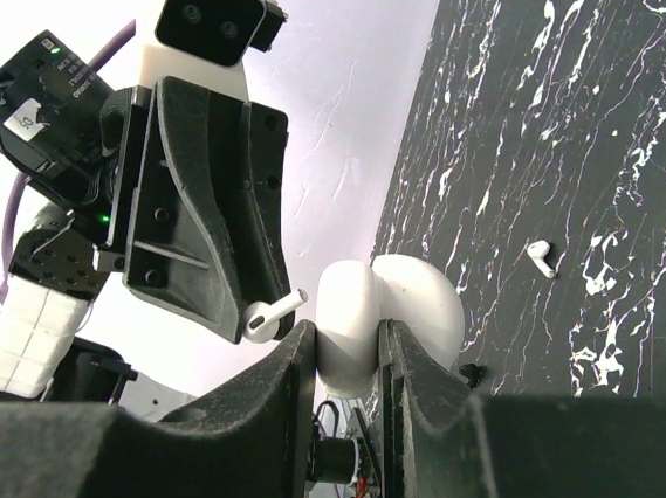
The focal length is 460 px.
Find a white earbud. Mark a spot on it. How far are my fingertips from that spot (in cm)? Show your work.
Where the fingertips would meet: pixel (350, 327), depth ≈ 14.9 cm
White earbud: pixel (540, 248), depth ≈ 34.7 cm
Ahead = object depth - fingertip depth = 34.7 - 14.9 = 19.8 cm
Right of the fingertips ≈ 13.3 cm
Down from the fingertips ≈ -3.7 cm
Straight-line distance = √(ahead² + right² + down²) = √(19.8² + 13.3² + (-3.7)²) = 24.1 cm
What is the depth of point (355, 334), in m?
0.136
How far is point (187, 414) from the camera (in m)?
0.071
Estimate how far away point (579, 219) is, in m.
0.321
